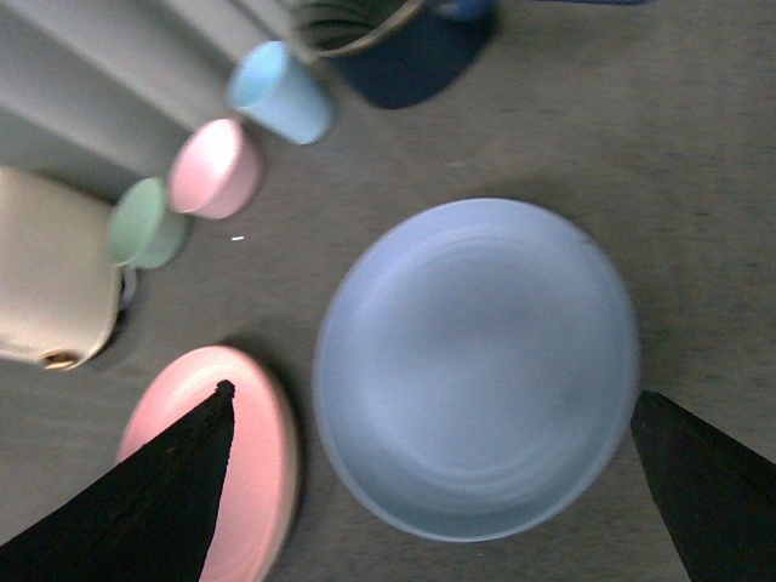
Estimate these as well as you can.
Tell me if the light blue plate @ 474,364 would slide into a 10 inches opening without touching the sides.
1: Yes 2: No
1

Estimate the true distance between the pink plate @ 249,448 and the light blue plate @ 474,364.
1: 0.9 inches 2: 8.3 inches 3: 1.9 inches 4: 4.0 inches
2

Which one is less deep in the scene, the light blue plate @ 474,364 or the pink plate @ 249,448?
1: the light blue plate 2: the pink plate
1

